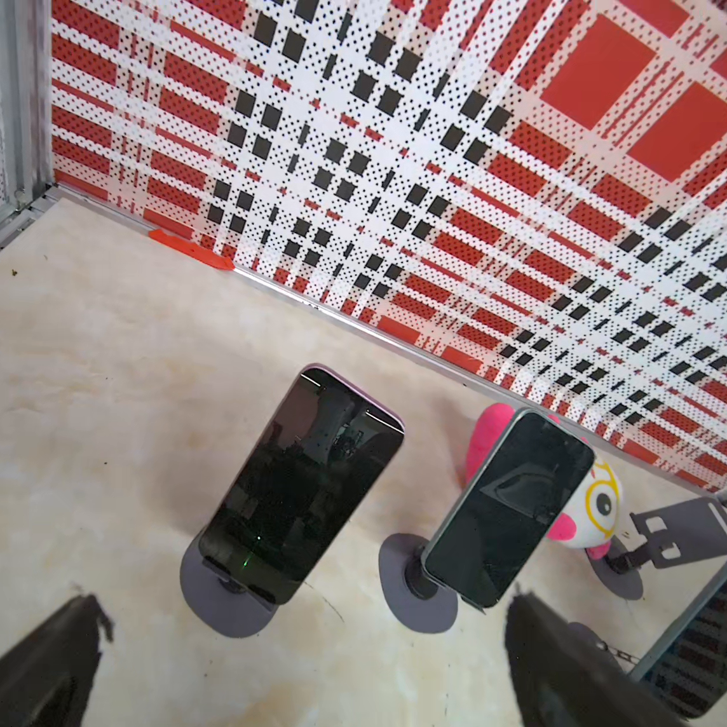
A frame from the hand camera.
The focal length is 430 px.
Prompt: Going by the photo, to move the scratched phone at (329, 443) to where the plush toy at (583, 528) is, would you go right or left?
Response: Right

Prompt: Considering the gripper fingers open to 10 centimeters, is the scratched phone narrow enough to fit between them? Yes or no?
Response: Yes

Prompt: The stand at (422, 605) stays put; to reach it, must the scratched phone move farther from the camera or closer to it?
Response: Farther

